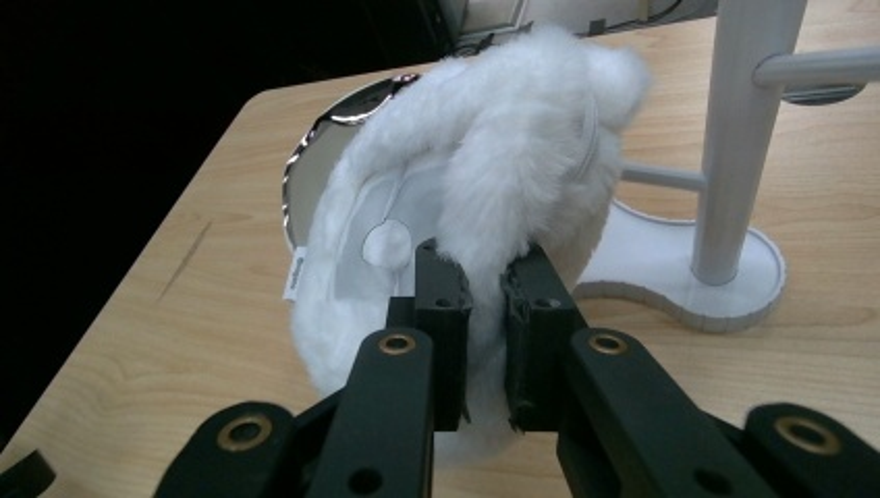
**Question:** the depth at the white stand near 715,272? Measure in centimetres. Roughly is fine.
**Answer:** 21 cm

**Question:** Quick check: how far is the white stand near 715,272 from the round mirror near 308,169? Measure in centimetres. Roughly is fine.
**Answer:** 22 cm

